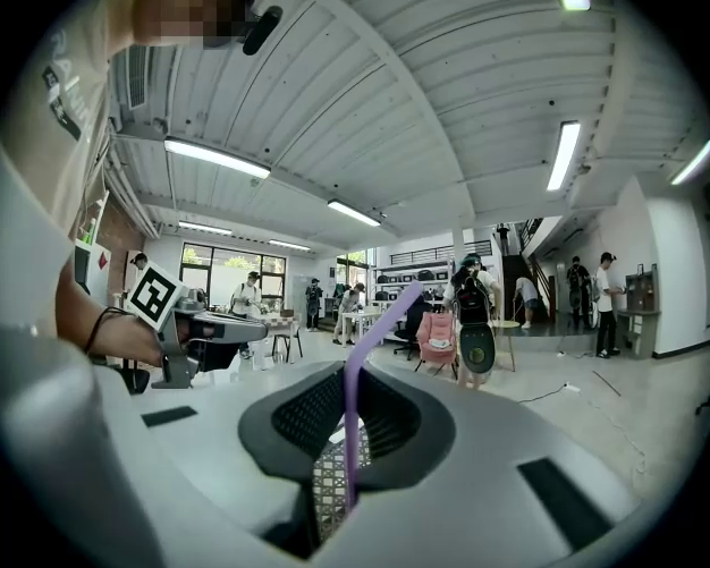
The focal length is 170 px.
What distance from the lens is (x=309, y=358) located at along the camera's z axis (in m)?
2.869

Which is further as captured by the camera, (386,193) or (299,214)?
(299,214)

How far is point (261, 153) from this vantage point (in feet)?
5.525

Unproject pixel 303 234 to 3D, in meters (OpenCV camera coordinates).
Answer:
(-1.384, -1.333, 4.389)

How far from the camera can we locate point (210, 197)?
2409mm

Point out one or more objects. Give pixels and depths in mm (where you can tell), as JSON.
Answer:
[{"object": "pink chair", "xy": [436, 336], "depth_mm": 2473}, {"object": "purple straw", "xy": [352, 389]}]

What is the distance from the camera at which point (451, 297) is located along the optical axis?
1.634 meters

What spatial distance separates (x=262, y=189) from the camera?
2428mm

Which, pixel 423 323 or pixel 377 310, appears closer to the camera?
pixel 423 323

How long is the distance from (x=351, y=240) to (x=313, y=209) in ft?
6.561

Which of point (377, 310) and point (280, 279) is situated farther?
point (280, 279)

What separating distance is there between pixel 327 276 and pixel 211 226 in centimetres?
366.0

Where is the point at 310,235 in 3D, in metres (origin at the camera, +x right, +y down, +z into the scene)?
(-1.226, -1.329, 4.503)

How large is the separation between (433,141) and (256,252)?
5494 mm

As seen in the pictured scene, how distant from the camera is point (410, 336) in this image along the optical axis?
295.9 centimetres

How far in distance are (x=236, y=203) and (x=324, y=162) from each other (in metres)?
2.047

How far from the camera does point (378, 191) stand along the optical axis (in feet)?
8.506

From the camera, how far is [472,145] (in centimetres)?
142.7
